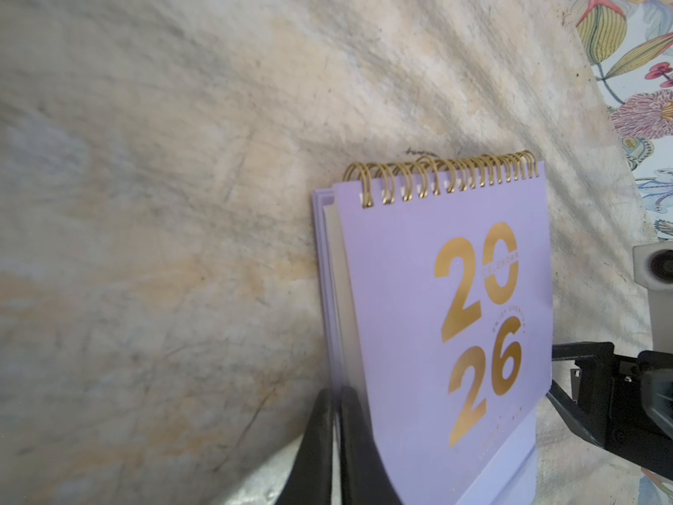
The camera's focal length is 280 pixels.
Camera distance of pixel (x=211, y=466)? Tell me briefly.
Roughly 8cm from the viewpoint.
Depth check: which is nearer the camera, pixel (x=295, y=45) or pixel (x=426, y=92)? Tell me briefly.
Should be pixel (x=295, y=45).
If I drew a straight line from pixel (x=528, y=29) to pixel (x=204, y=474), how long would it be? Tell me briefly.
Close to 26cm.
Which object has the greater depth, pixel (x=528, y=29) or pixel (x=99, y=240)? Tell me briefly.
Pixel (x=528, y=29), I'd say.
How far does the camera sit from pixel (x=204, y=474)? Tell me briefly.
Depth: 8cm.
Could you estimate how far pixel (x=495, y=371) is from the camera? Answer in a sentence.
It's about 13cm away.
